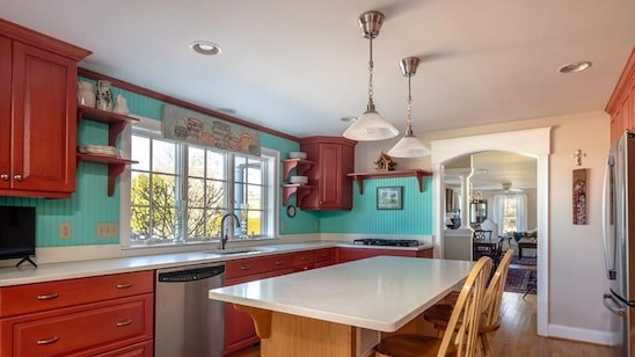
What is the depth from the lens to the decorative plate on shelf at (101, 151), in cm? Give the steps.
Edge pixels: (78, 149), (120, 152)
Actual size across the line of sight ≈ 29.4 cm
Size in the image = sqrt((120 - 78)^2 + (152 - 149)^2) = 42 px
Focal length ≈ 370 px
Distance from the camera = focal length * actual size / size in the image = 370 * 29.4 / 42 = 259.0 cm
